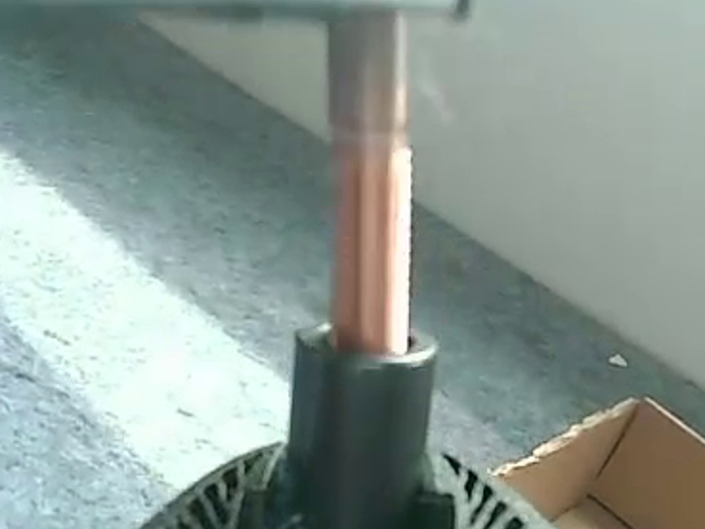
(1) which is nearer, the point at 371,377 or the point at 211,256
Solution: The point at 371,377
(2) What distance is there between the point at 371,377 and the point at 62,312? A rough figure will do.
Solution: 28 centimeters
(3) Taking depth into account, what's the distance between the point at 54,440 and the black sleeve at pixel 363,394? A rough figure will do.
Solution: 22 centimeters
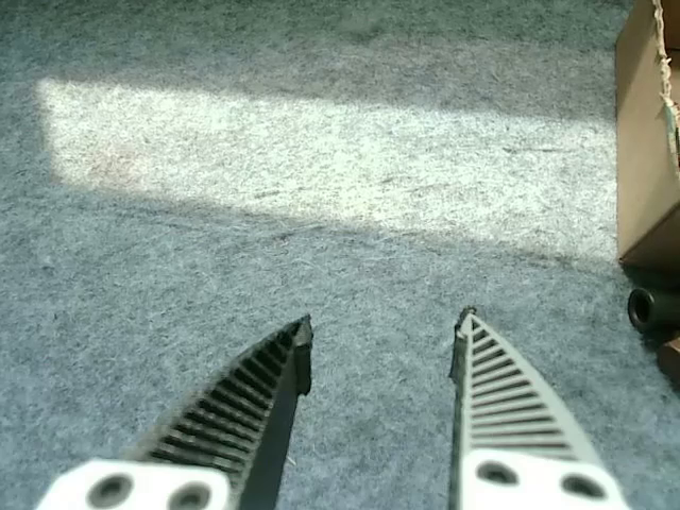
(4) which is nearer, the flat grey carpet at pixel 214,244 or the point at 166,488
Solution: The point at 166,488
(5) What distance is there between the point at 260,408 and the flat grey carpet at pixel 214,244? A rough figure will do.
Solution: 15 centimeters
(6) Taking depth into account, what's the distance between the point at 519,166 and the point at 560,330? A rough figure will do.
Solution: 9 centimeters
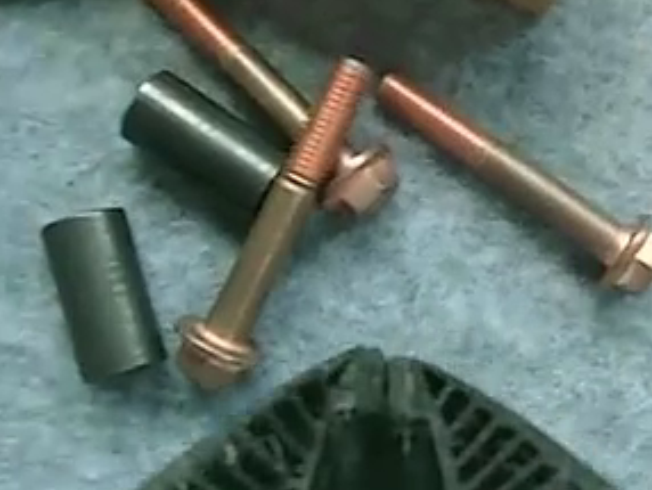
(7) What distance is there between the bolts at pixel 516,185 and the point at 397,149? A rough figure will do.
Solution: 3 centimeters
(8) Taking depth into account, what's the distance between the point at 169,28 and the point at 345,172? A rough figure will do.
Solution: 6 centimeters
